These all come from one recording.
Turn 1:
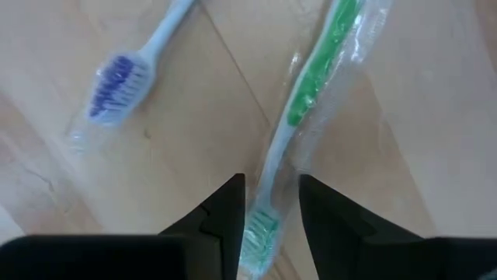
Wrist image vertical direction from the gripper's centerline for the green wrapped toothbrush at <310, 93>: Up
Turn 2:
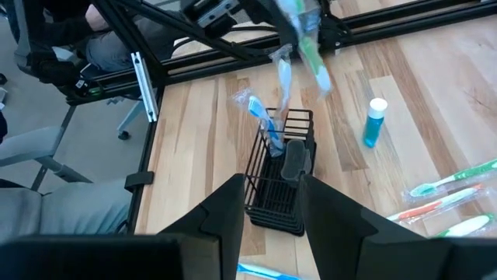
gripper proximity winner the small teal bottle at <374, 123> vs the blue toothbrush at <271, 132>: The blue toothbrush
